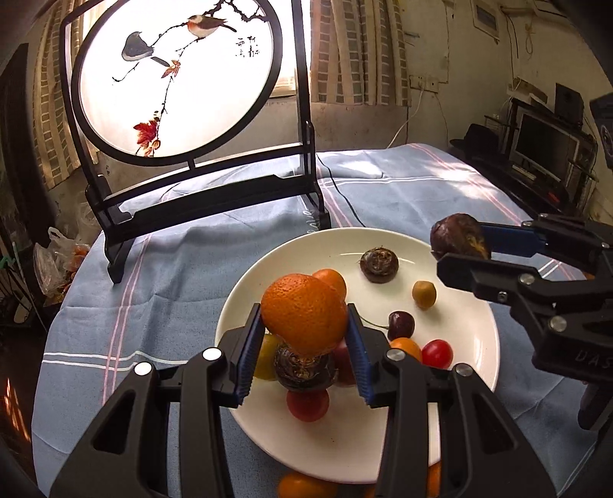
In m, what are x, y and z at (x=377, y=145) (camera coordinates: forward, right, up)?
(1.019, 0.363, 0.517)

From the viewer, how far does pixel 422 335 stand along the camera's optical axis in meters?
0.194

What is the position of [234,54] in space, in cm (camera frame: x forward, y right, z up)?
(21.5, -8.9, 25.5)

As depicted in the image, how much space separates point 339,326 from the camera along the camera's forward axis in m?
0.099

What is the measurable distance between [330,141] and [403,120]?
1.258ft

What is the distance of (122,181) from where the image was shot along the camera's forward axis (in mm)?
858

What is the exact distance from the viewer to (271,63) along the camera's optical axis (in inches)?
9.39

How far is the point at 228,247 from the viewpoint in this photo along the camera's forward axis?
32.1 centimetres

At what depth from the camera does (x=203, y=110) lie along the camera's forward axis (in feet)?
0.821

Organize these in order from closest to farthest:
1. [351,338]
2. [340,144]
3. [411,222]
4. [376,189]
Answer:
[351,338]
[411,222]
[376,189]
[340,144]

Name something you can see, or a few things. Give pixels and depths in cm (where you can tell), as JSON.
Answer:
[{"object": "red cherry tomato", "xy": [307, 404], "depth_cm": 13.7}, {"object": "white plate", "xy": [478, 365]}, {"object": "dark water chestnut", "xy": [303, 370]}]

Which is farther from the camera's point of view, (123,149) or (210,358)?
(123,149)

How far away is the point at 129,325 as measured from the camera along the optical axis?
21.9 cm

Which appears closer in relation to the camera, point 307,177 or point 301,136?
point 301,136

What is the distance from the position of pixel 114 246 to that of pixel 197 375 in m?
0.358

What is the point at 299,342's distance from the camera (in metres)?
0.094

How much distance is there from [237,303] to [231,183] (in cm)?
19.9

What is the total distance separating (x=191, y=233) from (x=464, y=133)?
1447 millimetres
